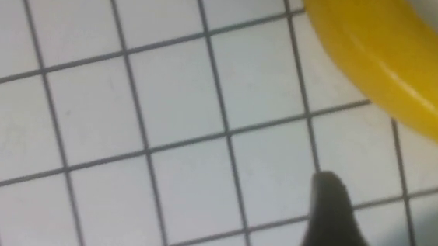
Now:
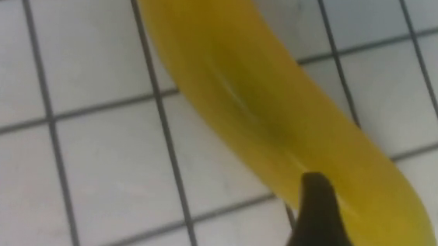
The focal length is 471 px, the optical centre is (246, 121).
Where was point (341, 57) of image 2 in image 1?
out of view
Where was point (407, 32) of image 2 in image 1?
out of view
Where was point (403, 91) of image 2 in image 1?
out of view
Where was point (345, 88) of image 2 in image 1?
out of view
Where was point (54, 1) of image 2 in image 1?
out of view
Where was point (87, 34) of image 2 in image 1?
out of view
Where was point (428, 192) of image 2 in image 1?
out of view
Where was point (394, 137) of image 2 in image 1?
out of view
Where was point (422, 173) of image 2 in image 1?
out of view
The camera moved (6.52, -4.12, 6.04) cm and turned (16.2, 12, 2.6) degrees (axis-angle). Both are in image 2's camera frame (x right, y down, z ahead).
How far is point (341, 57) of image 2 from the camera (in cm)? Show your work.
Same point in image 1: out of view, so can't triangulate
Estimated depth ≈ 21.1 cm
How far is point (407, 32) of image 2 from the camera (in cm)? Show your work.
Same point in image 1: out of view, so can't triangulate
Estimated depth ≈ 22.0 cm
